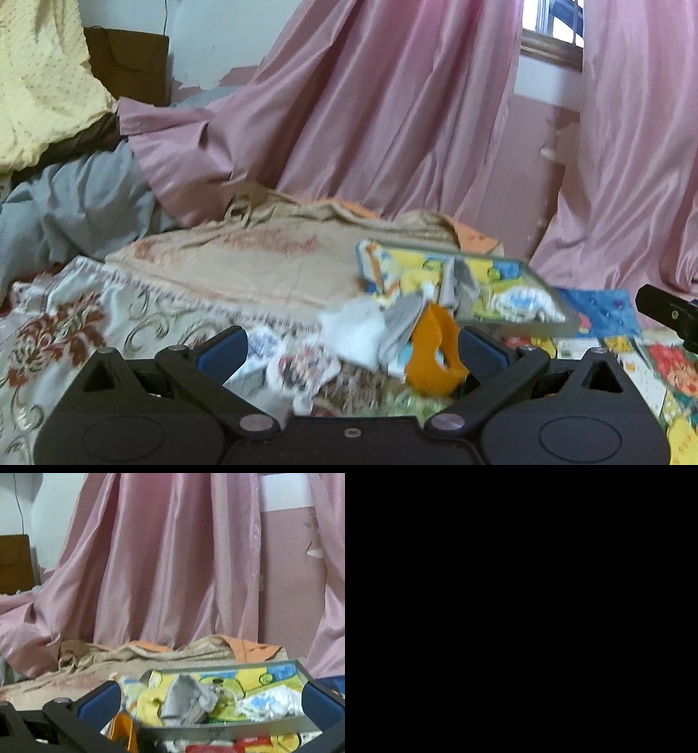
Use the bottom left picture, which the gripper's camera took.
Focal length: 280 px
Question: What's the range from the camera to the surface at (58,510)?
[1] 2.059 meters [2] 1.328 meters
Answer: [2]

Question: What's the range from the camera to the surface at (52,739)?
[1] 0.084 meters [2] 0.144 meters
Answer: [1]

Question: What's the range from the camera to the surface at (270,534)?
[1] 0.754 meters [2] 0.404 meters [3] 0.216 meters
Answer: [1]

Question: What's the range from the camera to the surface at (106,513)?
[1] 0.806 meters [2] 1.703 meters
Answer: [1]

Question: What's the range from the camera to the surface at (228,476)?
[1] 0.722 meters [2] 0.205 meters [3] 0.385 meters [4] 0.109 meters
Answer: [1]

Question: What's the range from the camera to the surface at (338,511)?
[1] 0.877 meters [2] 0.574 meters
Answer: [2]

